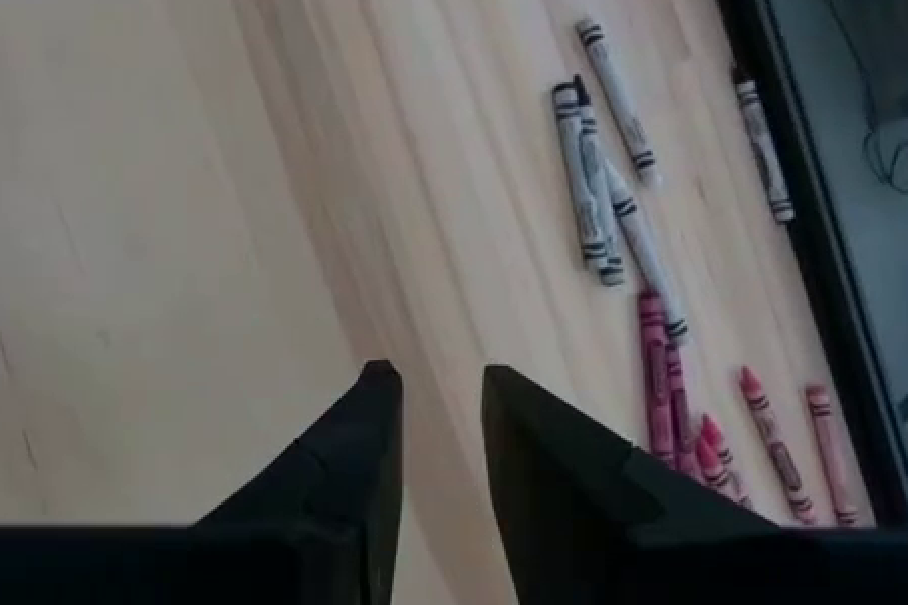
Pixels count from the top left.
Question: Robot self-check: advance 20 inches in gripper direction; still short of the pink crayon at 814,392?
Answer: No

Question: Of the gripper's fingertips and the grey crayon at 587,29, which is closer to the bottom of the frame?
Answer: The gripper's fingertips are nearer the bottom of the frame than the grey crayon at 587,29.

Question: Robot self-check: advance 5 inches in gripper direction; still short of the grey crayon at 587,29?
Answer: Yes

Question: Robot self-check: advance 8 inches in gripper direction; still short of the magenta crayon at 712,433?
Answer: No

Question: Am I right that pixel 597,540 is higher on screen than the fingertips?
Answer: No.

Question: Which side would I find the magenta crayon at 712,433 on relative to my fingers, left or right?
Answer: Right!

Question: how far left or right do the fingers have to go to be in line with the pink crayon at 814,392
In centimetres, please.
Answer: It comes to 21.8 centimetres to the right.

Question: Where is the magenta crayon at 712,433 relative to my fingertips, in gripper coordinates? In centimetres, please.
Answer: It's 13.8 centimetres to the right, 11.8 centimetres down and 15.9 centimetres forward in the gripper's frame.

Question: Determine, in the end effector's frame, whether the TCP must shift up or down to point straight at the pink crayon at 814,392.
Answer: In the end effector's frame, the vertical direction toward the pink crayon at 814,392 is down.

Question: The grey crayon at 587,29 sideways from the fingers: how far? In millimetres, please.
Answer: 77 millimetres to the right, approximately.

